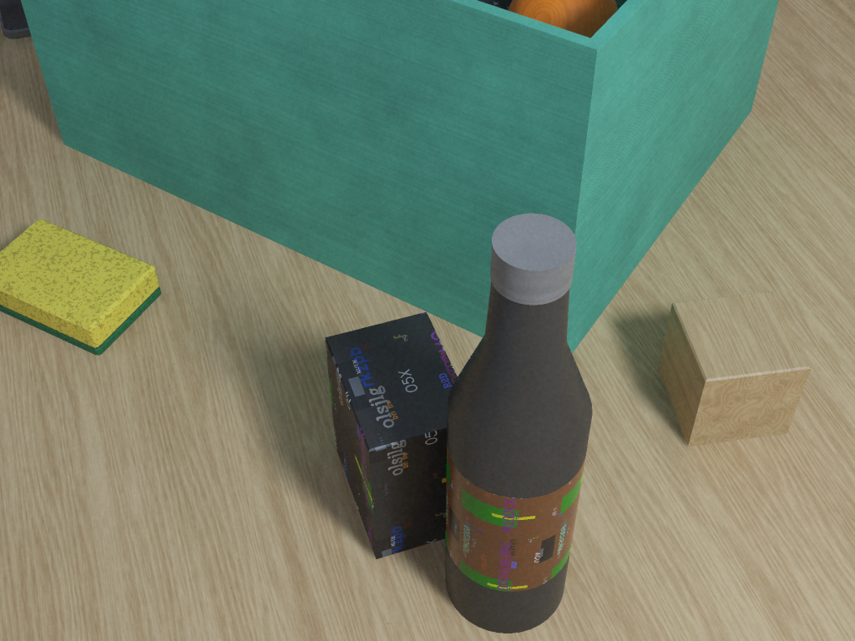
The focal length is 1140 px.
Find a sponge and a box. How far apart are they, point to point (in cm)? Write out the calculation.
Sponge: pixel (73, 286), depth ≈ 68.1 cm
Box: pixel (393, 428), depth ≈ 52.1 cm
Difference across the image ≈ 20.8 cm
Depth difference = 68.1 - 52.1 = 16.0 cm
Total distance = sqrt(difference across the image^2 + depth difference^2) = sqrt(20.8^2 + 16.0^2) = 26.2 cm
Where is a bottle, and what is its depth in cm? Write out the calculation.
Pixel: (517, 437)
Edge pixels: (448, 421), (590, 425)
Size in pixels = sqrt((590 - 448)^2 + (425 - 421)^2) = 142 px
True size ≈ 5.7 cm
Distance = focal length * true size / size in pixels = 1140 * 5.7 / 142 = 45.8 cm
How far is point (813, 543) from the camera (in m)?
0.585
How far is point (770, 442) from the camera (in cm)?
63.0
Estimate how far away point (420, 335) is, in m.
0.560
